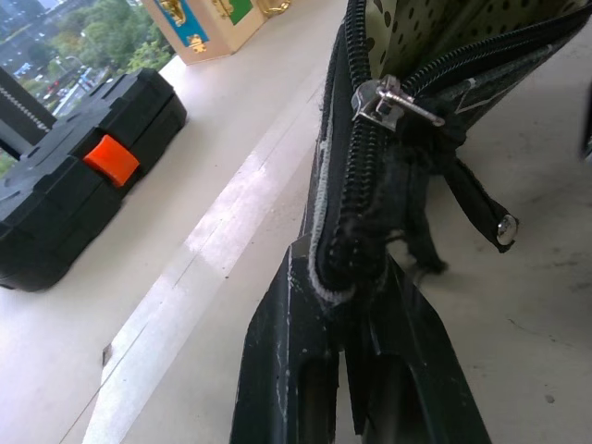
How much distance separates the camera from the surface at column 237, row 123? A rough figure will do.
In this image, the depth of the surface at column 237, row 123 is roughly 31 cm.
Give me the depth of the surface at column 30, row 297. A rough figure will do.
From the lens, the surface at column 30, row 297 is about 28 cm away.
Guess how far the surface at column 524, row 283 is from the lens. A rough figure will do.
The depth of the surface at column 524, row 283 is 12 cm.
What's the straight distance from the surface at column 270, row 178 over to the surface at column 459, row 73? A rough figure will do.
The distance separating the surface at column 270, row 178 and the surface at column 459, row 73 is roughly 16 cm.
